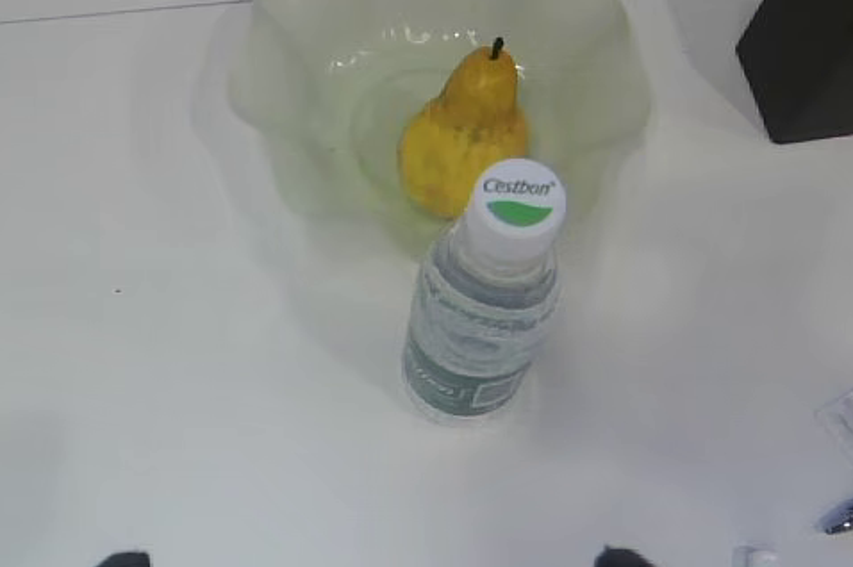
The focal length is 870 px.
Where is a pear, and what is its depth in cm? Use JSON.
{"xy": [463, 136], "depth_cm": 43.4}
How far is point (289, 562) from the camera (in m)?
0.424
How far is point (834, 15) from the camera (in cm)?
43.4
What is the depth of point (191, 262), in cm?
48.2
